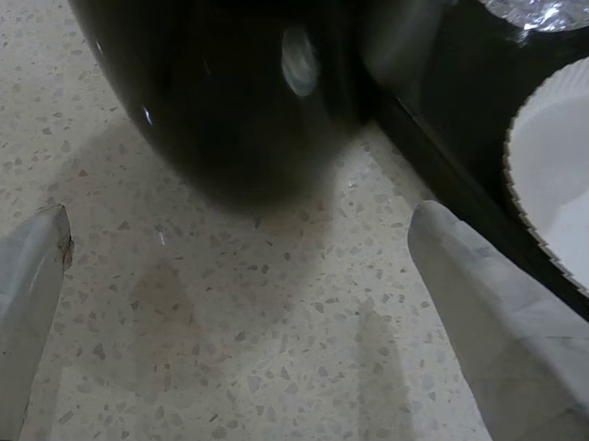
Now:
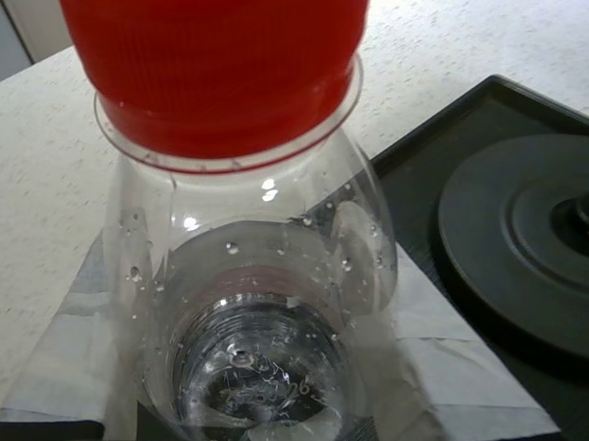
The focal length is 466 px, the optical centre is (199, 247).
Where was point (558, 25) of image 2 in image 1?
out of view
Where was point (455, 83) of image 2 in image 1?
out of view
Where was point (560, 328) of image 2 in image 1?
out of view
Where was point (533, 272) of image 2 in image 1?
out of view
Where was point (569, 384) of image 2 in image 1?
out of view
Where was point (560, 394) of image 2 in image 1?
out of view
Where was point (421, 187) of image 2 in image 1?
out of view
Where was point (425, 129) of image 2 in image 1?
out of view
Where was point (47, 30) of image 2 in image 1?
out of view
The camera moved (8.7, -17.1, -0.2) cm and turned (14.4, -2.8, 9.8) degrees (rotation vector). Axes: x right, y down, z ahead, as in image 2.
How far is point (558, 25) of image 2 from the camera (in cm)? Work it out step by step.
In image 1: out of view, so can't triangulate
Estimated depth ≈ 36.8 cm
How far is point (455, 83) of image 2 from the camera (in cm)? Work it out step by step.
In image 1: out of view, so can't triangulate
Estimated depth ≈ 35.0 cm
